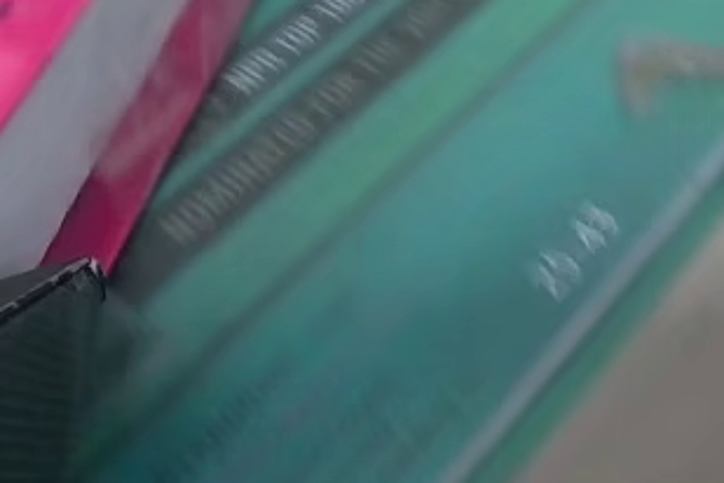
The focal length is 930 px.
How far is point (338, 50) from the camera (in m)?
0.130
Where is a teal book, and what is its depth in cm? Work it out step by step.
Pixel: (411, 228)
Opposite edges: (156, 193), (568, 410)
Apparent size = sqrt((568 - 156)^2 + (410 - 193)^2) = 466 px
Actual size ≈ 5.5 cm
Distance from the camera = focal length * actual size / apparent size = 930 * 5.5 / 466 = 11.0 cm
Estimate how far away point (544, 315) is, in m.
0.103
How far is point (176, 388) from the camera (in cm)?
10.1
